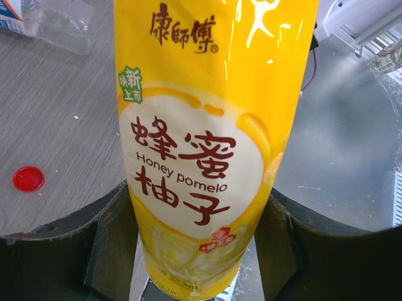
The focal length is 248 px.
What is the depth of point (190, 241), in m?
0.098
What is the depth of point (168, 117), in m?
0.074
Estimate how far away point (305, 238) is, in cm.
7.0
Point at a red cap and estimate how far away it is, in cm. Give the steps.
Pixel: (28, 177)
Opposite edges: (28, 165), (28, 192)
Size in the image = 192 - 165 = 27 px
Physical size ≈ 3.3 cm
Depth = focal length · physical size / size in the image = 248 · 3.3 / 27 = 30.3 cm
